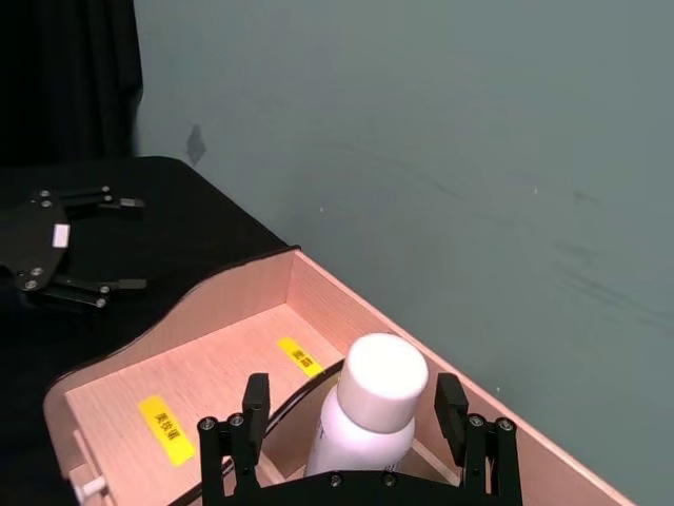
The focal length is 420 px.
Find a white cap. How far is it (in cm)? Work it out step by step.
Position in the image: (384, 371)
Edges: (363, 427), (399, 337)
Size in the image = √((399 − 363)² + (427 − 337)²) = 97 px
Actual size ≈ 4.0 cm
Distance = focal length × actual size ÷ size in the image = 420 × 4.0 ÷ 97 = 17.3 cm
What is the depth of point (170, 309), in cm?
27.6
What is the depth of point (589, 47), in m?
0.295
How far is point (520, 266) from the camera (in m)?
0.373
